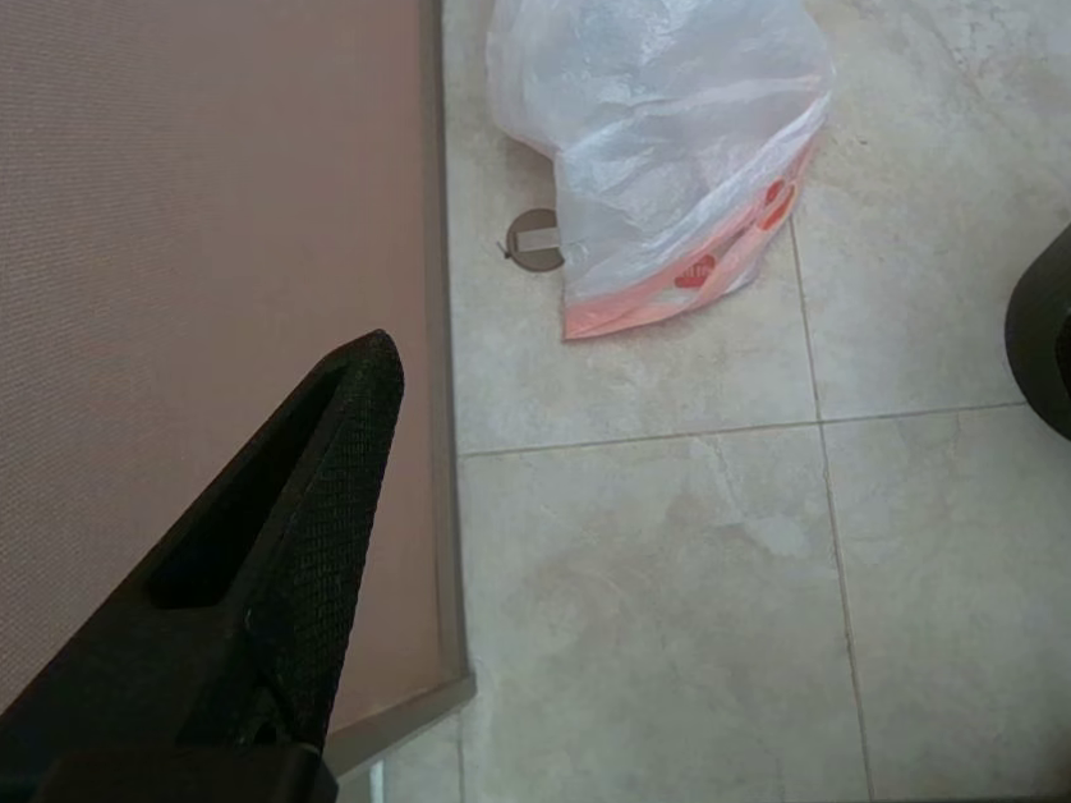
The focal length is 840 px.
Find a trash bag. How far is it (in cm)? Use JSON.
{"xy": [658, 67], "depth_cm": 62.0}
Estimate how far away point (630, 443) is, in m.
0.674
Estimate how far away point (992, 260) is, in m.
0.729
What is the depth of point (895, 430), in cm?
68.7
